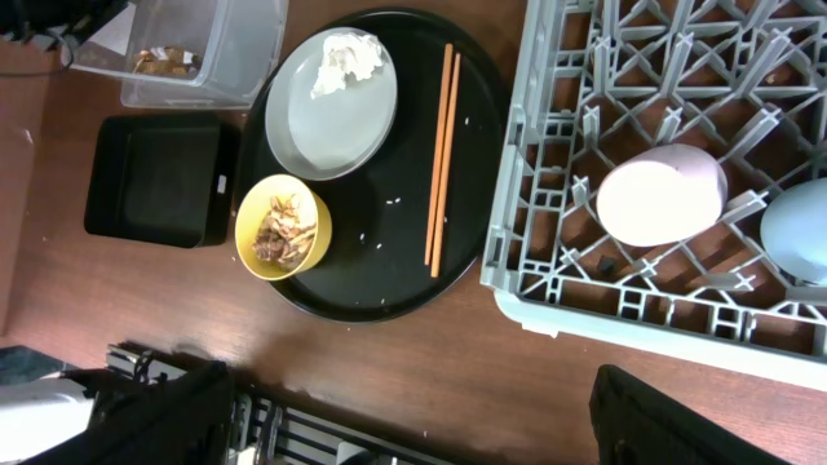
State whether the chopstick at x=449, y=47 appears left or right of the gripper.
Confirmed: right.

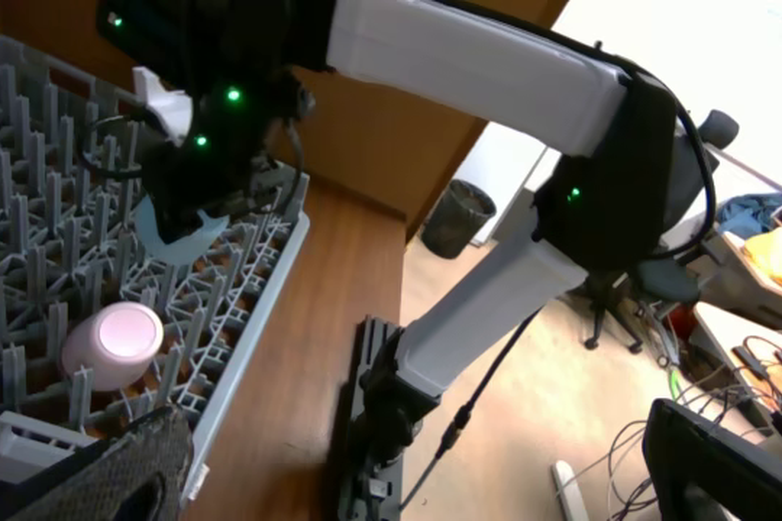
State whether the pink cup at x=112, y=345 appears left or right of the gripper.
Confirmed: left.

